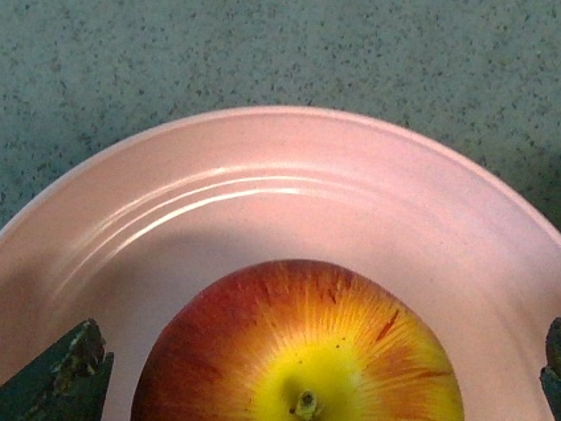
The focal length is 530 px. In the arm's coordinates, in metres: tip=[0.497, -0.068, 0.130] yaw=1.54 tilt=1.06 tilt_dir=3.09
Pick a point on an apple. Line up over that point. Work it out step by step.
Apple: at (297, 400)
Spot straight below the gripper: (314, 326)
Error right in the image ≈ -0.004 m
Error up in the image ≈ -0.014 m
Image right, in the arm's axes = (cos(yaw), sin(yaw)) = (cos(1.54), sin(1.54)) = (0.031, 1.000)
Image up, in the arm's axes = (-sin(yaw), cos(yaw)) = (-1.000, 0.031)
Move = error right * image right + error up * image up = -0.004 * (0.031, 1.000) + (-0.014) * (-1.000, 0.031) = (0.014, -0.004) m
Goal = tip + move = (0.497, -0.068) + (0.014, -0.004) = (0.511, -0.072) m
Length of the move = sqrt(0.014^2 + (-0.004)^2) = 0.015 m
Lined up before the move (within 0.02 m)? 0.015 < 0.02, so yes
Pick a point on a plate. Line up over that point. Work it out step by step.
Plate: at (242, 188)
Spot straight below the gripper: (314, 326)
Error right in the image ≈ -0.016 m
Error up in the image ≈ 0.067 m
Image right, in the arm's axes = (cos(yaw), sin(yaw)) = (cos(1.54), sin(1.54)) = (0.031, 1.000)
Image up, in the arm's axes = (-sin(yaw), cos(yaw)) = (-1.000, 0.031)
Move = error right * image right + error up * image up = -0.016 * (0.031, 1.000) + 0.067 * (-1.000, 0.031) = (-0.067, -0.014) m
Goal = tip + move = (0.497, -0.068) + (-0.067, -0.014) = (0.430, -0.082) m
Length of the move = sqrt((-0.067)^2 + (-0.014)^2) = 0.068 m
Lined up before the move (within 0.02 m)? 0.068 >= 0.02, so no
